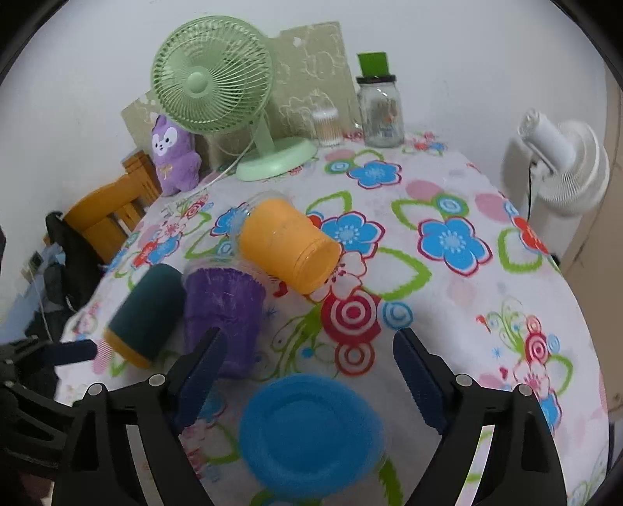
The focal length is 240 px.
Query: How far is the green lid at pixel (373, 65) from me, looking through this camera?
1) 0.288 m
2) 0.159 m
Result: 1) 0.288 m
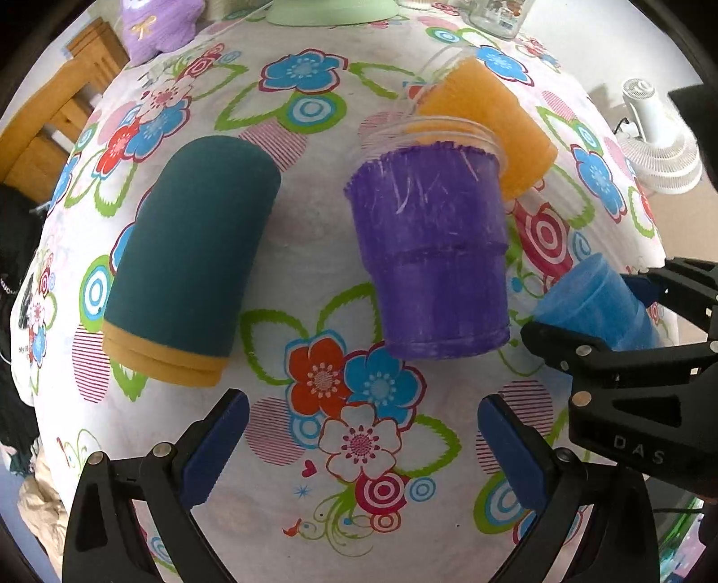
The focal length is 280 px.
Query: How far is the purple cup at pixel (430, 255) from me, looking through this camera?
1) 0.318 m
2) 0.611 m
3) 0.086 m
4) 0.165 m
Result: 3) 0.086 m
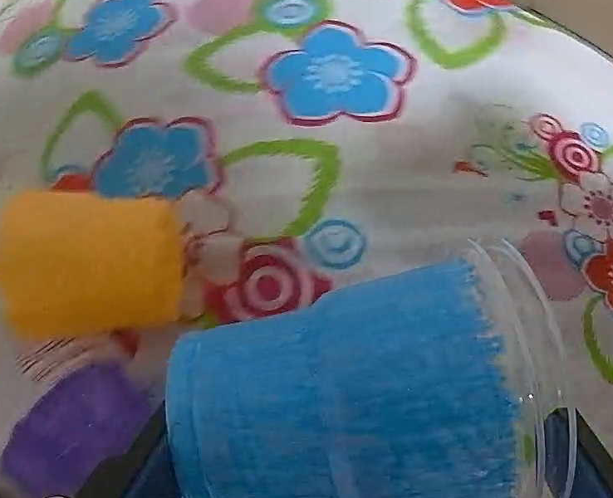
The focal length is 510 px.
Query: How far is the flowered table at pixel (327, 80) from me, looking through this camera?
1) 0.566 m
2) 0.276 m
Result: 2) 0.276 m
